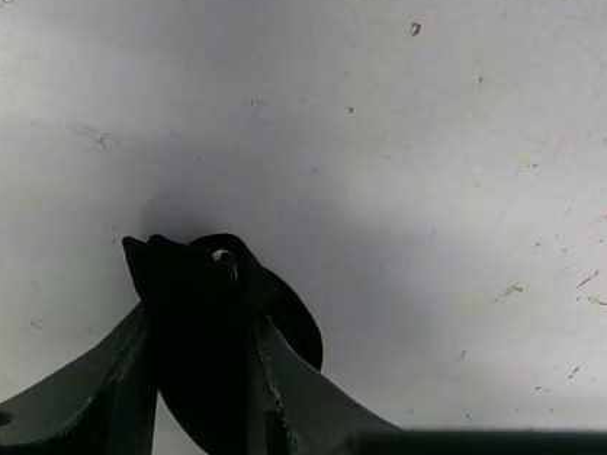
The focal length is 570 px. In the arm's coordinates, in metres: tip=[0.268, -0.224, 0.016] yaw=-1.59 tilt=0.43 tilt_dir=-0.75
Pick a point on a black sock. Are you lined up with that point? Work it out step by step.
Black sock: at (195, 272)
Going straight down, the gripper lands at: (203, 316)
Offset right in the image ≈ -0.001 m
Offset up in the image ≈ 0.012 m
Image right, in the arm's axes = (cos(yaw), sin(yaw)) = (cos(-1.59), sin(-1.59)) = (-0.019, -1.000)
Image up, in the arm's axes = (-sin(yaw), cos(yaw)) = (1.000, -0.019)
Move = offset right × image right + offset up × image up = -0.001 × (-0.019, -1.000) + 0.012 × (1.000, -0.019) = (0.012, 0.001) m
New position = tip + move = (0.268, -0.224) + (0.012, 0.001) = (0.280, -0.223) m
Distance to move = √(0.012² + 0.001²) = 0.012 m
Lined up (within 0.02 m)? 0.012 < 0.02, so yes
